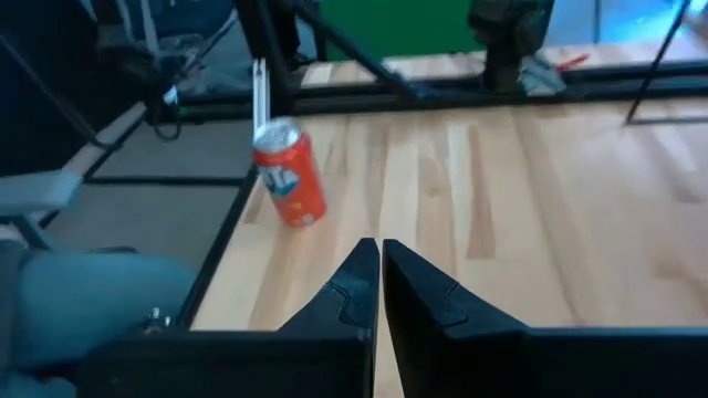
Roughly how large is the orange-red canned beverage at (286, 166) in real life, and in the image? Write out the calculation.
Real size ≈ 12.9 cm
Edge pixels: (274, 118), (301, 225)
Size in pixels = √((301 - 274)² + (225 - 118)²) = 110 px
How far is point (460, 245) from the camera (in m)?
0.397
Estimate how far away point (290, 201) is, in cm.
41.3
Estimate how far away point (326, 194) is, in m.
0.487
